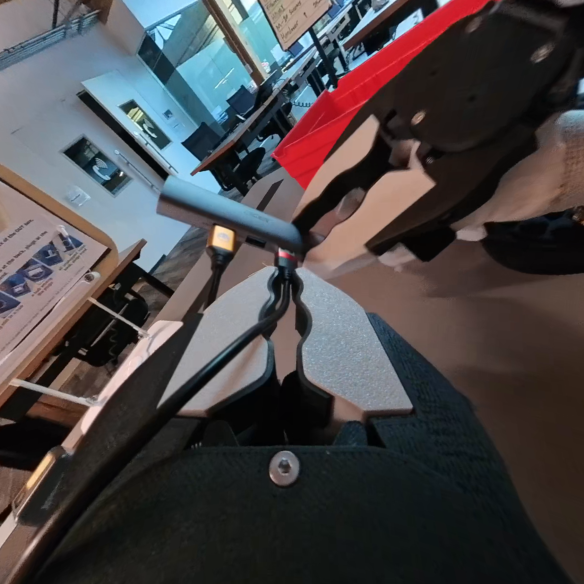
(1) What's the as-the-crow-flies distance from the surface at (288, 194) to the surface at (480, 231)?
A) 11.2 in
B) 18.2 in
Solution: B)
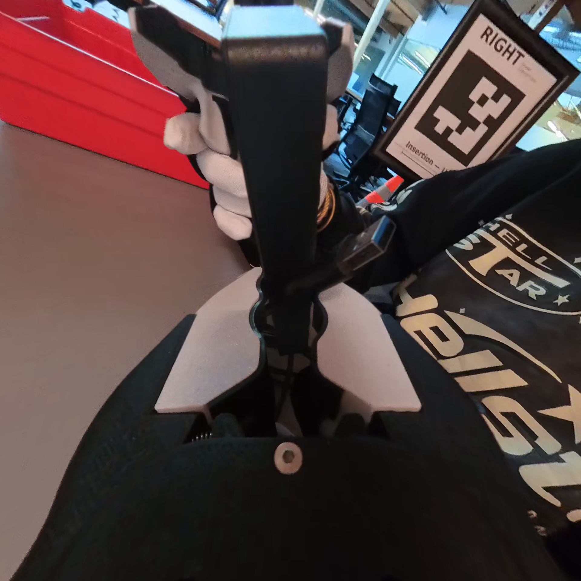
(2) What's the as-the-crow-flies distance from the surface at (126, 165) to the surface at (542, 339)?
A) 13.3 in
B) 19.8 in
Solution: B)
